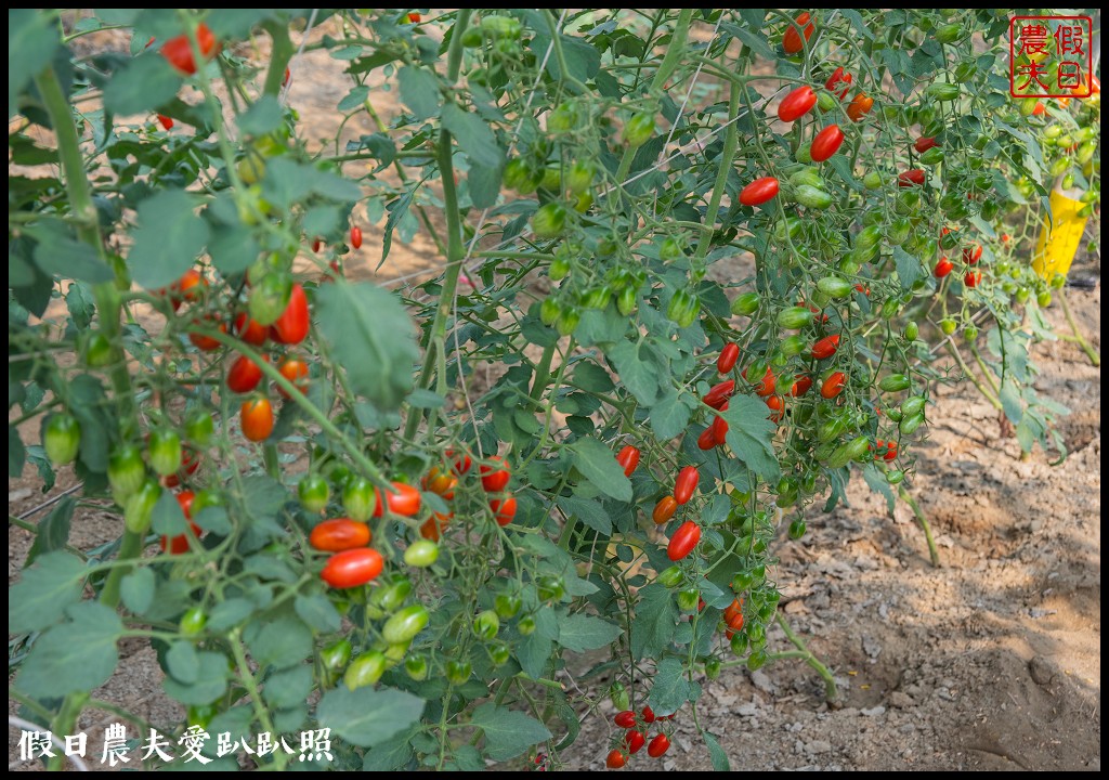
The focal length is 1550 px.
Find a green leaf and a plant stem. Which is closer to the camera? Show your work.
Green leaf: at (369, 339), depth ≈ 101.0 cm
Plant stem: at (809, 660), depth ≈ 161.7 cm
Compare the depths: 101.0 < 161.7
Closer: green leaf
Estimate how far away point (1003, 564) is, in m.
1.860
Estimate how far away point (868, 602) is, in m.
1.833
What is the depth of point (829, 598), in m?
1.848
